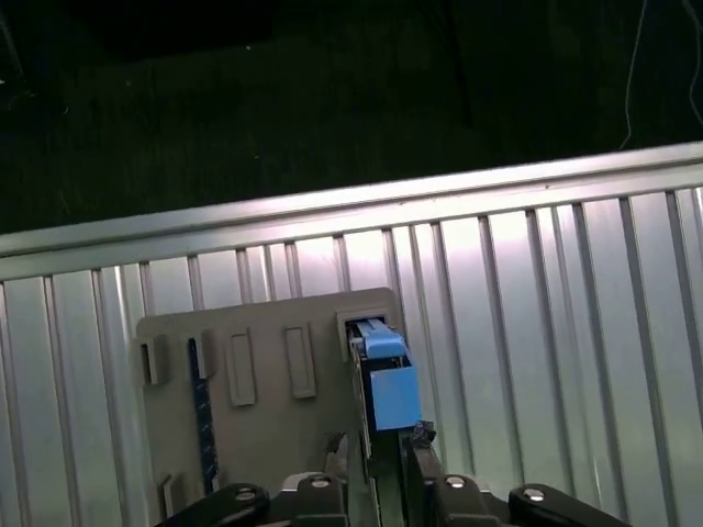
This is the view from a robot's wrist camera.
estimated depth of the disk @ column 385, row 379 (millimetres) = 193
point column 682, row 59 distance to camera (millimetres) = 1204
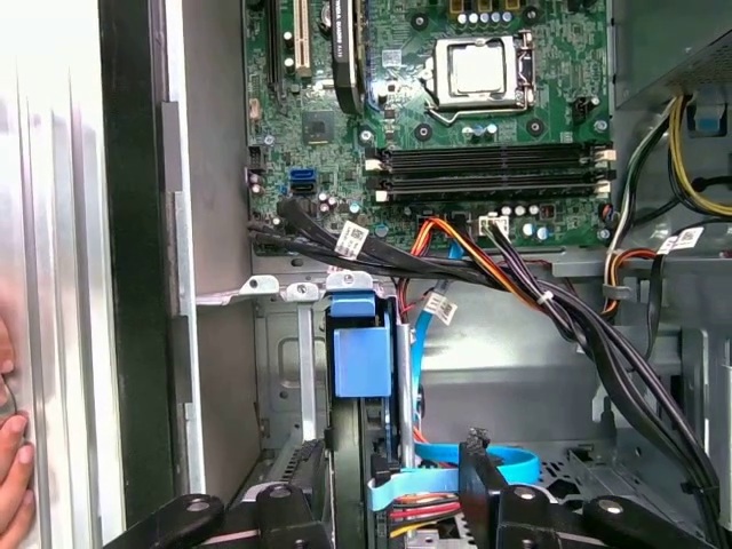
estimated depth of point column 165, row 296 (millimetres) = 157
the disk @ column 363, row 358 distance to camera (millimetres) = 173
